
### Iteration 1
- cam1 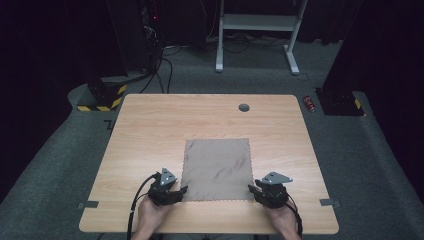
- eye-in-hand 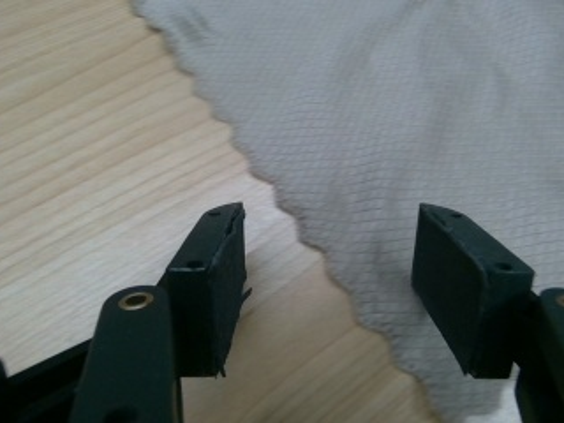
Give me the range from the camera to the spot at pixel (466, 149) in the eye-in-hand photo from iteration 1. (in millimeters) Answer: 128

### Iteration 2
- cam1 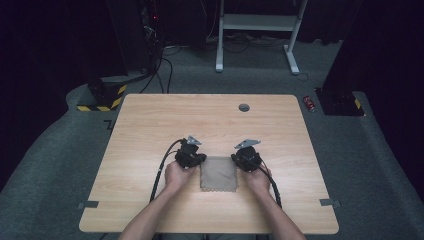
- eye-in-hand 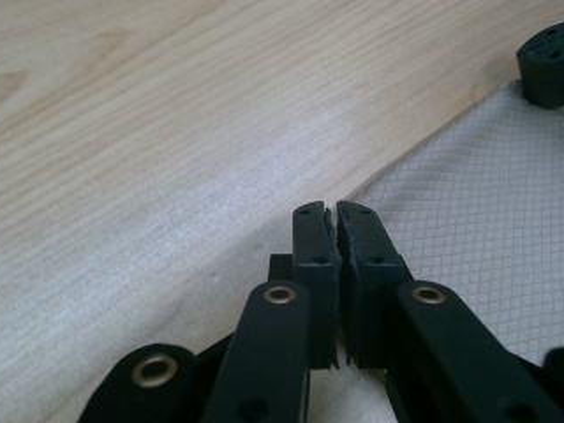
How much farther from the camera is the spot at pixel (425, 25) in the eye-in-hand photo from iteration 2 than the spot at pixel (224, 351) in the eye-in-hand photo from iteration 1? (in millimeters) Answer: 85
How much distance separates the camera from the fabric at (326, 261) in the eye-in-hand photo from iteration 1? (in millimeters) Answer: 109
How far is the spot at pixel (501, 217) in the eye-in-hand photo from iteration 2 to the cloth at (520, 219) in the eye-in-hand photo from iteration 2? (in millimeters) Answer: 7
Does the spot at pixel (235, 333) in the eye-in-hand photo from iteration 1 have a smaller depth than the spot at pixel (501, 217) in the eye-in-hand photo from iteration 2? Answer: yep
